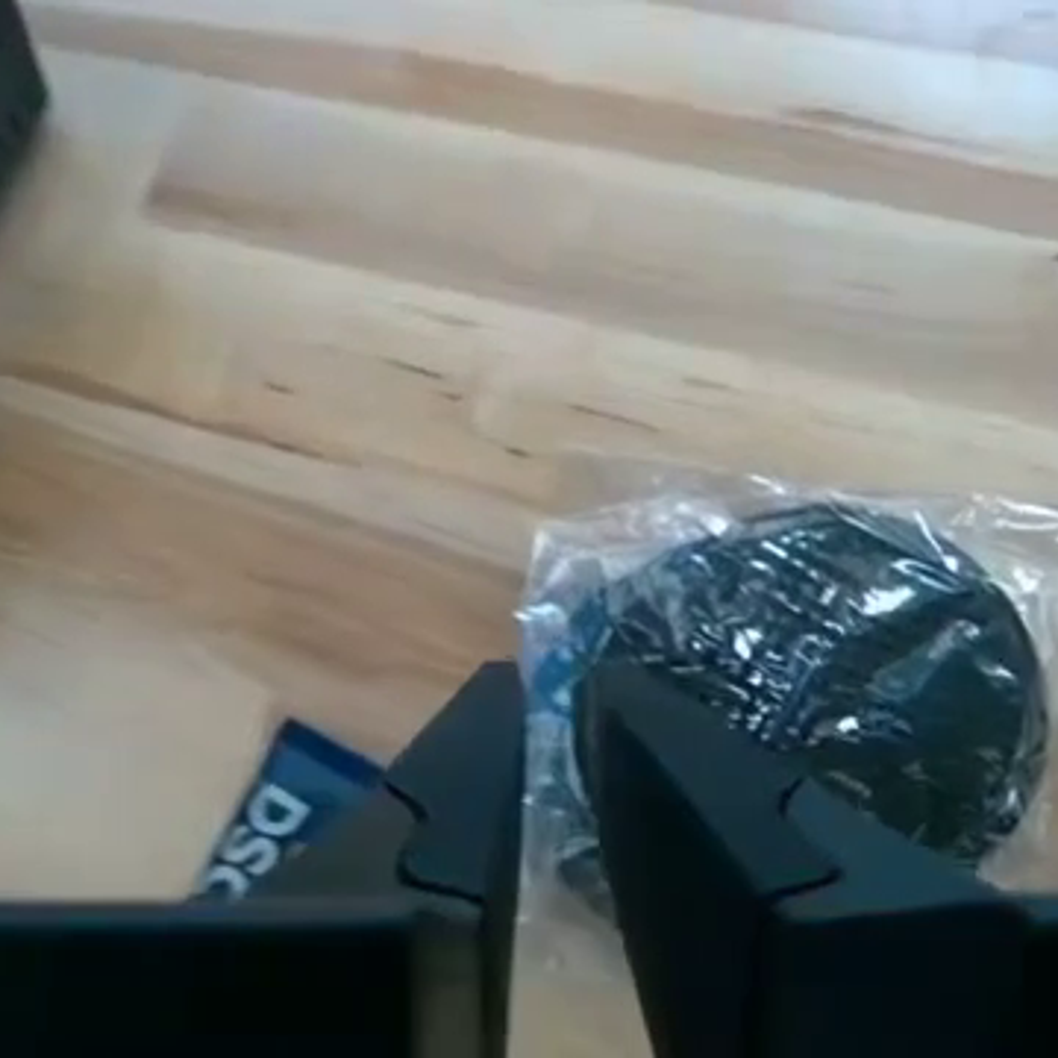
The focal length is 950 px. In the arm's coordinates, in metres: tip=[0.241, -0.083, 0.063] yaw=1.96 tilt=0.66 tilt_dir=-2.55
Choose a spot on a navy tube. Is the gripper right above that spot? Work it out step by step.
Navy tube: at (274, 833)
Spot straight below the gripper: (597, 740)
Gap right in the image ≈ -0.060 m
Gap up in the image ≈ -0.017 m
Image right, in the arm's axes = (cos(yaw), sin(yaw)) = (cos(1.96), sin(1.96)) = (-0.379, 0.925)
Image up, in the arm's axes = (-sin(yaw), cos(yaw)) = (-0.925, -0.379)
Move = gap right × image right + gap up × image up = -0.060 × (-0.379, 0.925) + (-0.017) × (-0.925, -0.379) = (0.038, -0.049) m
New position = tip + move = (0.241, -0.083) + (0.038, -0.049) = (0.279, -0.132) m
Distance to move = √(0.038² + (-0.049)²) = 0.062 m
Lined up (within 0.02 m)? 0.062 ≥ 0.02, so no
